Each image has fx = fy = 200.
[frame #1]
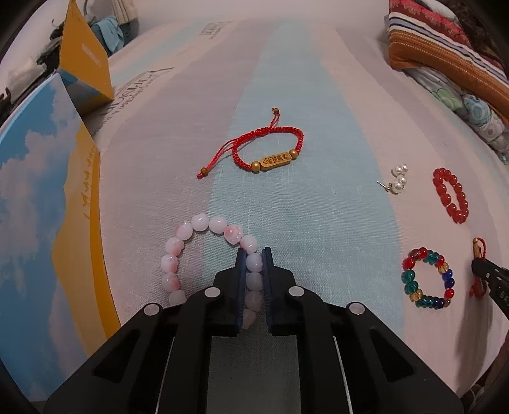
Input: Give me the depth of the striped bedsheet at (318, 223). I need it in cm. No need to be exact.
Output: 13 cm
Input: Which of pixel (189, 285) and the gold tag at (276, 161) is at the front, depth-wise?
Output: pixel (189, 285)
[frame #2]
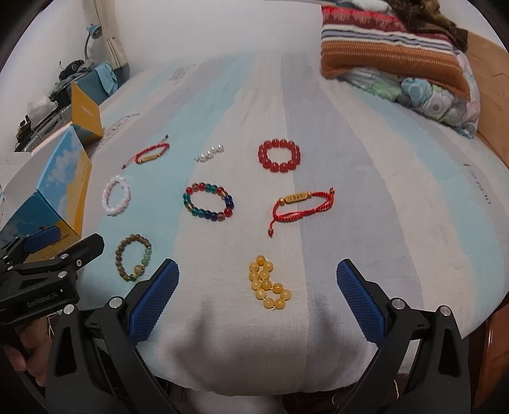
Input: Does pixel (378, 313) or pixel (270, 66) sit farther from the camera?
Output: pixel (270, 66)
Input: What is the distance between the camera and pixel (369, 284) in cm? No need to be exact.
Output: 8 cm
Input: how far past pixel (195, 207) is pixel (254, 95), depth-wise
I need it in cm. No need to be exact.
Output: 28 cm
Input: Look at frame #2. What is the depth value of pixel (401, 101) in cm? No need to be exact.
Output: 56 cm
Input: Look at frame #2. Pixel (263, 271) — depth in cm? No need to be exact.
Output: 19 cm
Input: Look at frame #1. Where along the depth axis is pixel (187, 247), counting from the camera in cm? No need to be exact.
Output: 12 cm
